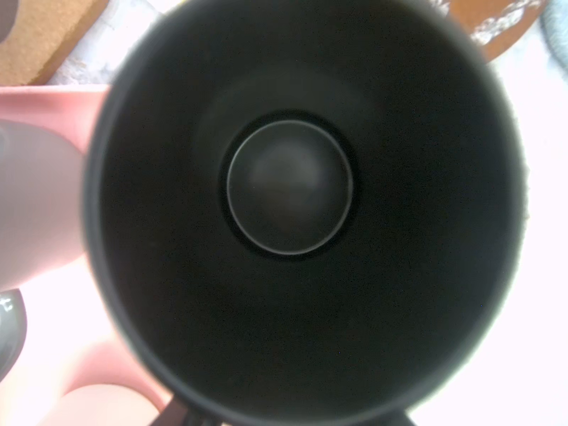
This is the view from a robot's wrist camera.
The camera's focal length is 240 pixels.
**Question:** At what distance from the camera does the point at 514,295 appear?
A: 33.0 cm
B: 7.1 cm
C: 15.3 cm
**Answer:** C

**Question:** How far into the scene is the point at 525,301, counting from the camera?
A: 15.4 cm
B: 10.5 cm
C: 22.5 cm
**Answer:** A

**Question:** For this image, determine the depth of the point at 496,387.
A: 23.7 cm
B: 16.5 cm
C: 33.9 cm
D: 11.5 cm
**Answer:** B

